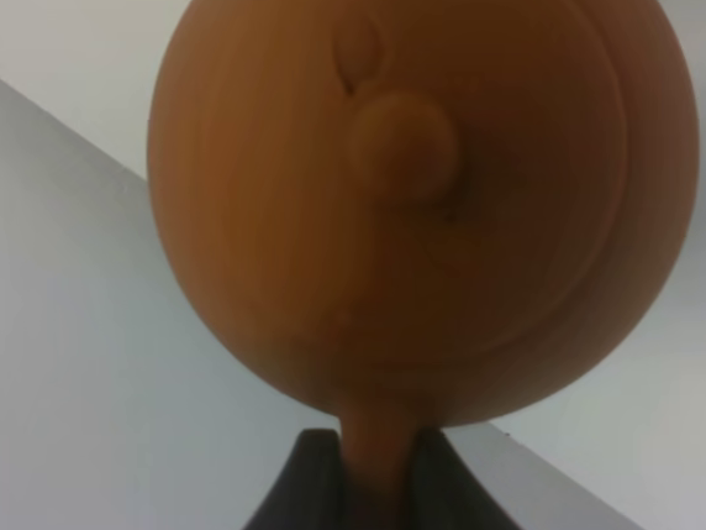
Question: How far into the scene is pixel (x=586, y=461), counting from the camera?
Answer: Around 32 cm.

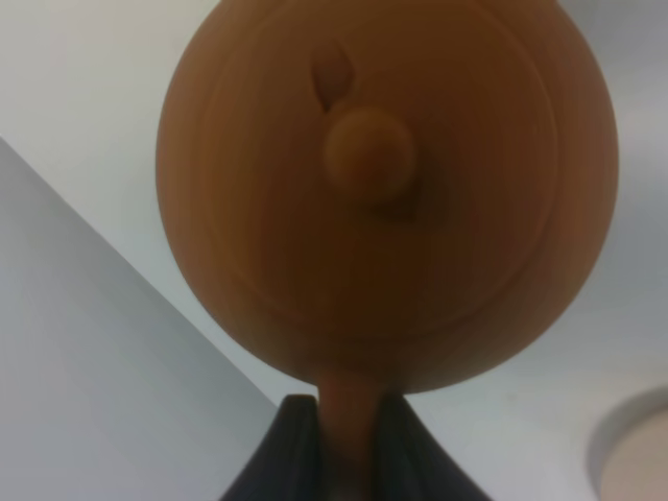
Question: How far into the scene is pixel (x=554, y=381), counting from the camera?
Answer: Around 25 cm.

